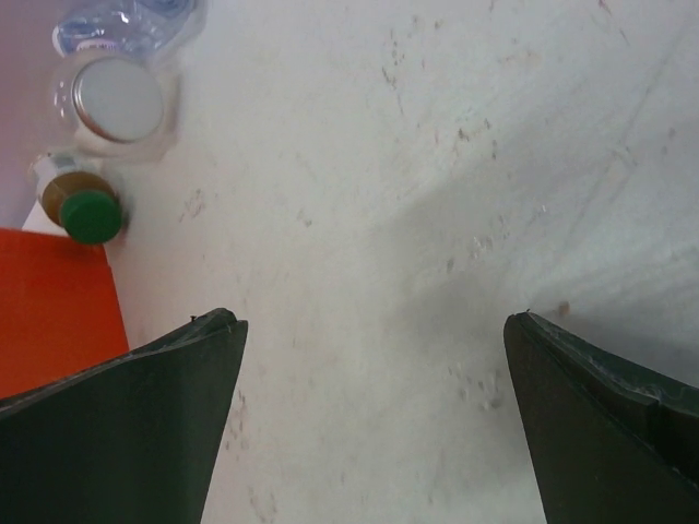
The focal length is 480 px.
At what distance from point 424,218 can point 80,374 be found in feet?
0.424

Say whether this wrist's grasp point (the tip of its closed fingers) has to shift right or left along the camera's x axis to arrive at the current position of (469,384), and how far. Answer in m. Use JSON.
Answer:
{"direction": "right", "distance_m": 0.036}

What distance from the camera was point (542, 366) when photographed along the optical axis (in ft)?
0.377

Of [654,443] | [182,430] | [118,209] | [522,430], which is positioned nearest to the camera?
[654,443]

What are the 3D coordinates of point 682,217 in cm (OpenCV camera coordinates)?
(9.2, -1.2, 12.3)

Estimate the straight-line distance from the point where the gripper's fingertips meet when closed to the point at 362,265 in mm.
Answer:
63

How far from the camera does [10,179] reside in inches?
22.50

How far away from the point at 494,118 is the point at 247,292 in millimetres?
167

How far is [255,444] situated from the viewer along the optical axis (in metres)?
0.261

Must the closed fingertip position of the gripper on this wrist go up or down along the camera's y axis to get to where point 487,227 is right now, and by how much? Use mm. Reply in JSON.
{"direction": "up", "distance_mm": 30}

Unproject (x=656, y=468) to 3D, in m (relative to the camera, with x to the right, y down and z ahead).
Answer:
(0.046, 0.031, 0.067)

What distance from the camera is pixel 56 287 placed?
381mm

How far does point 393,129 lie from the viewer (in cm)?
20.0

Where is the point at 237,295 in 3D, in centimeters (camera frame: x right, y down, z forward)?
(-6.4, 1.9, 28.0)

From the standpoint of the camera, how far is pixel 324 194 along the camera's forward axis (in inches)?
9.04

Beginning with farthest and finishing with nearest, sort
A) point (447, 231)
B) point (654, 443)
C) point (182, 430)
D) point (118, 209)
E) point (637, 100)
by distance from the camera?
point (118, 209)
point (447, 231)
point (637, 100)
point (182, 430)
point (654, 443)

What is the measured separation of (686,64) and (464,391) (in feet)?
0.404

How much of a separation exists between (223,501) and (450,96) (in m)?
0.253

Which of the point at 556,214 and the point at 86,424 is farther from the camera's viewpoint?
the point at 556,214

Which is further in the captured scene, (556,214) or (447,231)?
(447,231)

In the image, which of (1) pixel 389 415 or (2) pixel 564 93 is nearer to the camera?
(2) pixel 564 93

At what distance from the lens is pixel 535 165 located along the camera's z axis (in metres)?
0.155

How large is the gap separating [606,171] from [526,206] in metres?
0.027

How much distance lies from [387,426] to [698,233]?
13.2cm

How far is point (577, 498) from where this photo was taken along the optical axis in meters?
0.095

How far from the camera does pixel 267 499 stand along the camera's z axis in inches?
9.88

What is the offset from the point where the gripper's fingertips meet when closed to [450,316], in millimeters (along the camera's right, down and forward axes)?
(30, 2, 27)
